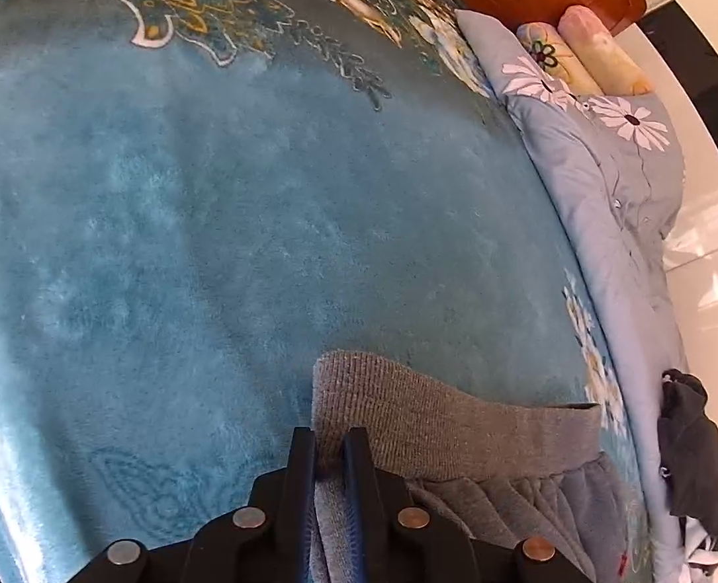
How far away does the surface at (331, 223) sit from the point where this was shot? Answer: About 19.3 centimeters from the camera.
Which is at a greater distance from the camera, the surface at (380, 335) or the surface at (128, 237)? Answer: The surface at (380, 335), I'd say.
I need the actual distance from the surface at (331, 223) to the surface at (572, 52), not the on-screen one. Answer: ~124.6 centimeters
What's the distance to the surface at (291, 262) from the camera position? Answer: Its depth is about 16.8 centimeters.
